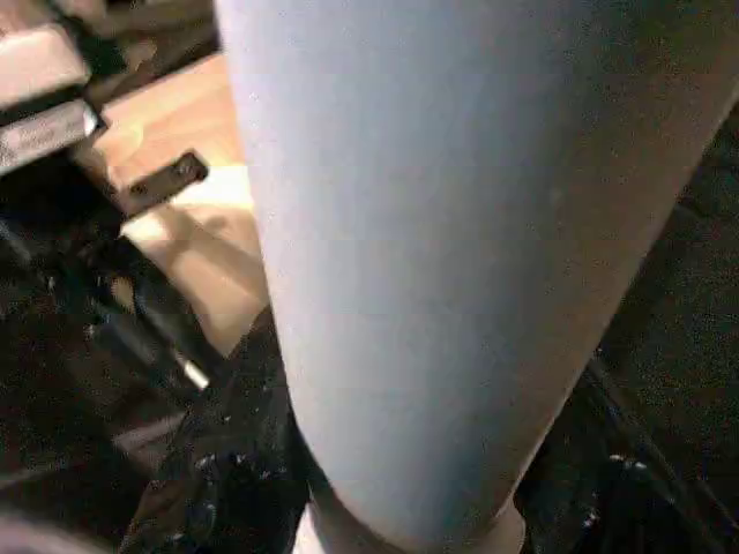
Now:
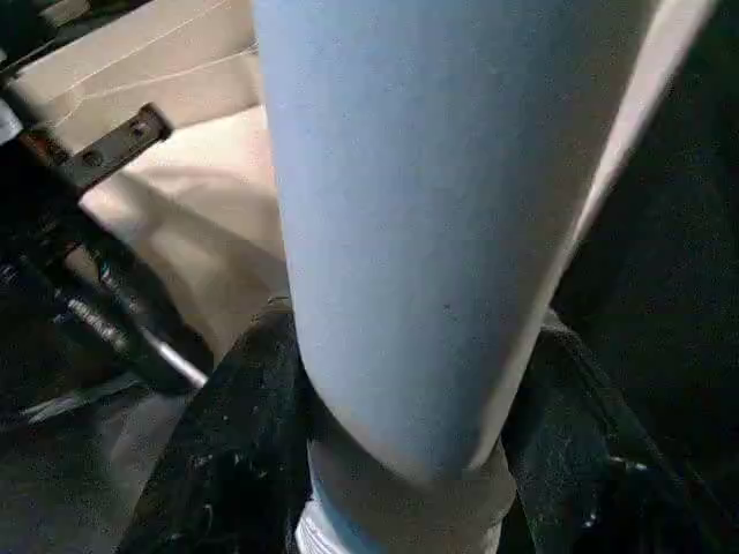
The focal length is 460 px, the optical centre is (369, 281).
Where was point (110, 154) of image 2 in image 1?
[152, 190]
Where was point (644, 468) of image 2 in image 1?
on the gripper
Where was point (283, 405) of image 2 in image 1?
on the gripper
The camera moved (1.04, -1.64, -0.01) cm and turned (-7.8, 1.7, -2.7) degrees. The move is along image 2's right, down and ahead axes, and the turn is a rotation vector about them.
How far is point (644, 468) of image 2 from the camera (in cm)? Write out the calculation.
In image 1: it moves with the camera, so can't triangulate
Depth by eye ~ 5.7 cm
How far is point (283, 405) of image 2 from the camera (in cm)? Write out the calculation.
In image 1: it moves with the camera, so can't triangulate
Depth by eye ~ 6.6 cm
